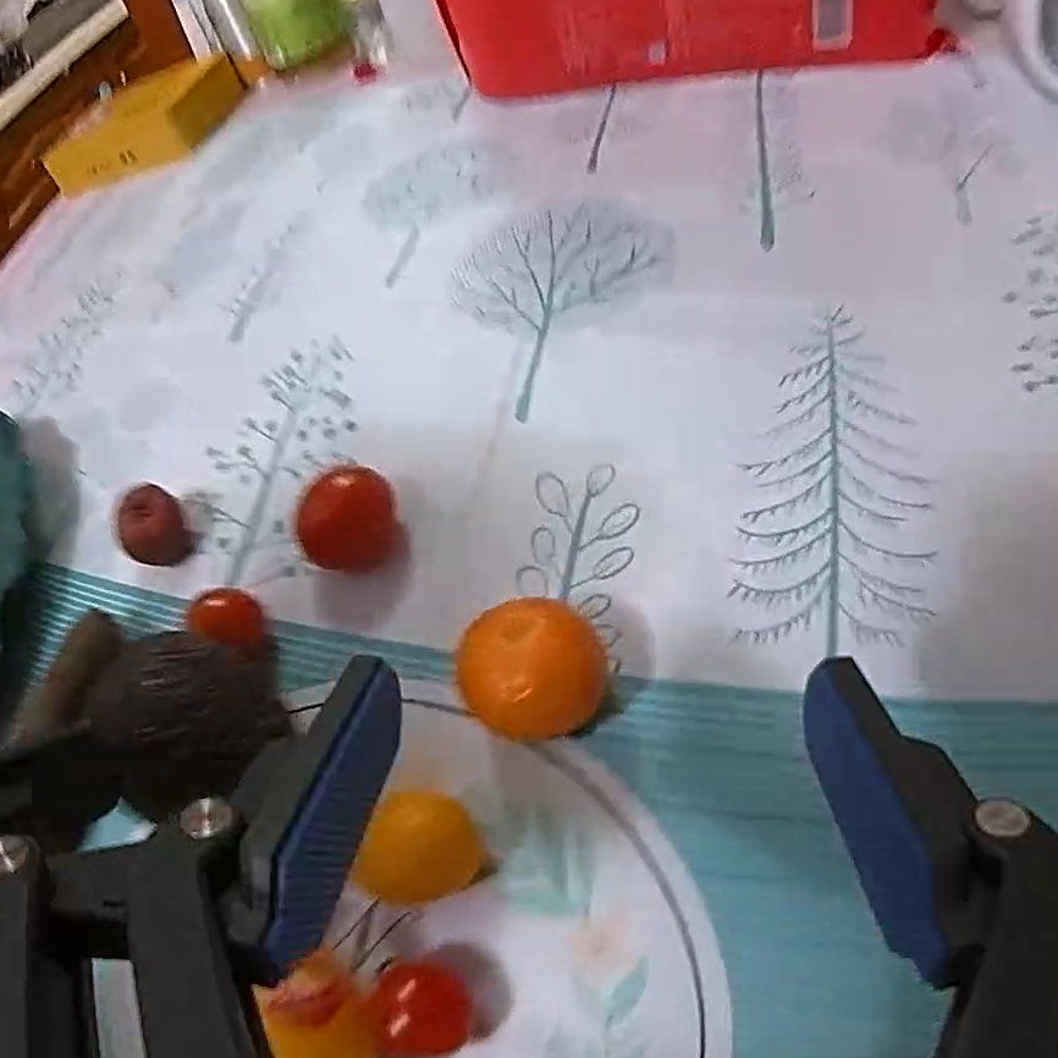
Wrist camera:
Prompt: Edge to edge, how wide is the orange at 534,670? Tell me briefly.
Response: Side to side, the width of the orange at 534,670 is about 3.9 cm.

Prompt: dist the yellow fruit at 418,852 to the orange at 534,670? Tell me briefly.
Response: The Euclidean distance from the yellow fruit at 418,852 to the orange at 534,670 measures 5.4 cm.

